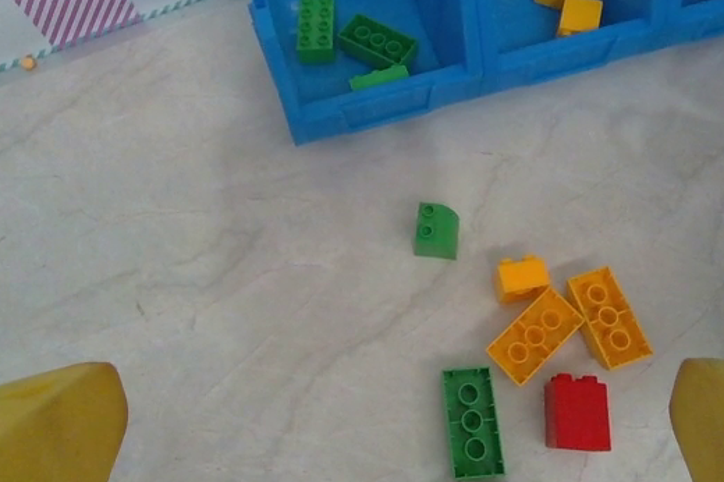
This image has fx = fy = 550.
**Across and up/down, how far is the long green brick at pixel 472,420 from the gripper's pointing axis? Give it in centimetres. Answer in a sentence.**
To center the long green brick at pixel 472,420 on the tool axis, the gripper moves 5.0 cm to the right and 21.1 cm down.

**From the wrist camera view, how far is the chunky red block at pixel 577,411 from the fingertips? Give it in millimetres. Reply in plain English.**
Straight-line range from the fingertips to the chunky red block at pixel 577,411: 280 mm.

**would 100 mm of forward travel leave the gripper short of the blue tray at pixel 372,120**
yes

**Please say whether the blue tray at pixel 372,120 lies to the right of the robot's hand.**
no

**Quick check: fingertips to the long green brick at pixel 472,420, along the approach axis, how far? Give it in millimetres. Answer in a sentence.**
In the pointing direction, the distance still to close between the jaws and the long green brick at pixel 472,420 is 174 mm.

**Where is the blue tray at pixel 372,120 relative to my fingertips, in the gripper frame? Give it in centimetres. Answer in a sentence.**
The fingertips will meet the blue tray at pixel 372,120 after a gripper-frame move of 1.5 cm to the left, 7.1 cm down and 34.1 cm forward.

